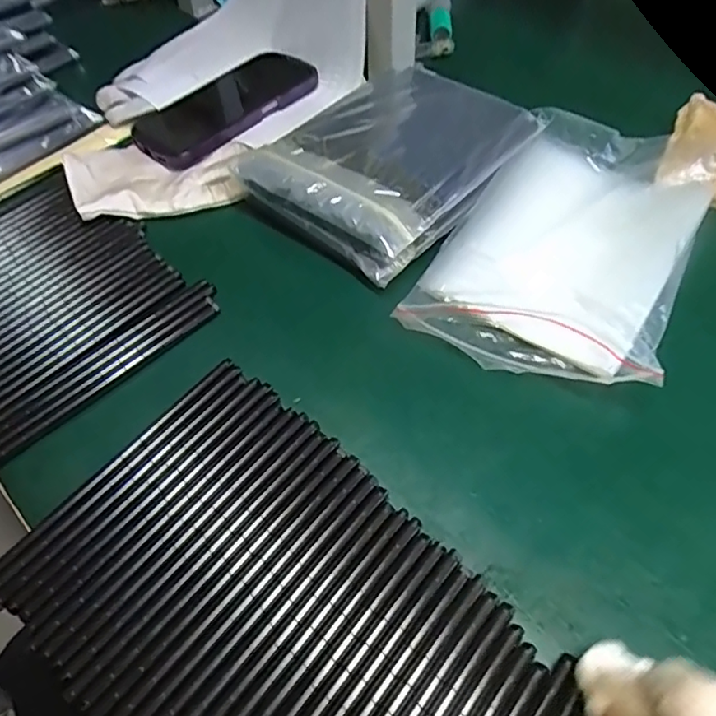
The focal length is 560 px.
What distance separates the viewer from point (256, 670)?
24.5 centimetres

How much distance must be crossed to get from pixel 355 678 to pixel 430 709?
0.109 feet

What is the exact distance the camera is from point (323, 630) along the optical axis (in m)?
0.255

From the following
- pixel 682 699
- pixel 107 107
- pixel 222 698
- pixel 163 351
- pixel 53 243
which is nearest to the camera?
pixel 682 699

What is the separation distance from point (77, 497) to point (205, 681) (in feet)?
0.405

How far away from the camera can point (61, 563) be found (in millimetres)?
276

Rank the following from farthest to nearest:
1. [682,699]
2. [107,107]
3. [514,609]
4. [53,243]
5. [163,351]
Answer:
[107,107]
[53,243]
[163,351]
[514,609]
[682,699]

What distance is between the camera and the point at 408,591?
0.874 feet

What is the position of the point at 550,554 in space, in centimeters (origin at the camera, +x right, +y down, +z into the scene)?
(9.5, 9.7, 28.1)

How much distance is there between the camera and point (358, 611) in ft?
0.850

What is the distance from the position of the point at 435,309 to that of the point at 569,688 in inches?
8.20

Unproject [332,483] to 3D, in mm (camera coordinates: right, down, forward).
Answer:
(-14, 68, 301)

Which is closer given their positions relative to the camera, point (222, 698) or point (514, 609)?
point (222, 698)

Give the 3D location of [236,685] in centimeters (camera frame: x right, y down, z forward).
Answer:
(-5.4, 14.6, 24.2)

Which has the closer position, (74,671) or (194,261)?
(74,671)

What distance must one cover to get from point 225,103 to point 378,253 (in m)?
0.277

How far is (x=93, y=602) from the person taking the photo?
26.4 cm

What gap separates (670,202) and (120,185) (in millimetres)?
412

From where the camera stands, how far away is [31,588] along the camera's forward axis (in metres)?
0.268

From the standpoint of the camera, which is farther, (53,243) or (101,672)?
(53,243)

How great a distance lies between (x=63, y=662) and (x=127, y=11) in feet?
2.563

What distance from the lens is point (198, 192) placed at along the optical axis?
1.470ft

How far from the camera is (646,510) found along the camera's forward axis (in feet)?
0.961
